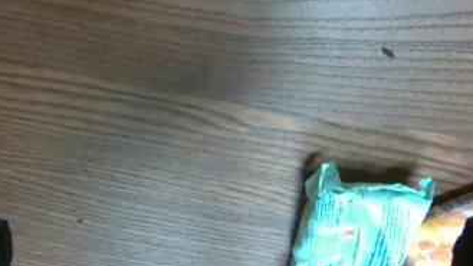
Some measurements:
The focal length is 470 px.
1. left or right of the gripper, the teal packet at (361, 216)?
right
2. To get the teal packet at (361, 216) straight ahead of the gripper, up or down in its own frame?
down
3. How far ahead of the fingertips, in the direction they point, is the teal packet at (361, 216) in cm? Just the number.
13.4
